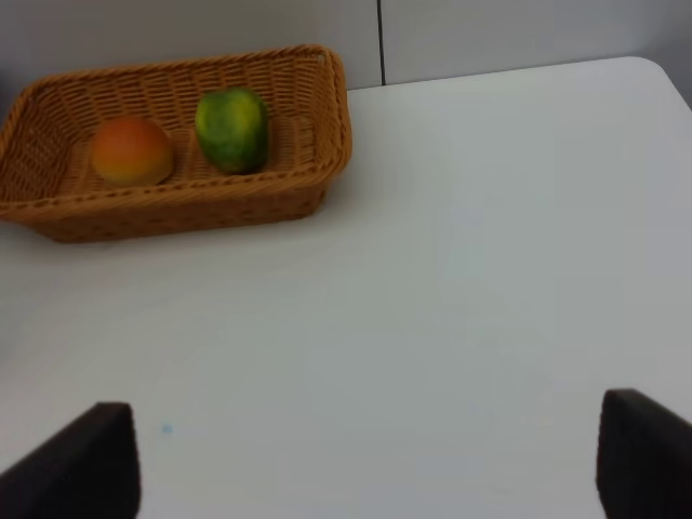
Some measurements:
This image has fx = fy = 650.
<question>Would you say the tan basket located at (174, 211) is left or right of the gripper?
[a] right
[b] left</question>
<answer>[b]</answer>
<question>Would the hand remain short of the tan basket following a 31 cm forward move along its axis?
[a] Yes
[b] No</question>
<answer>[a]</answer>
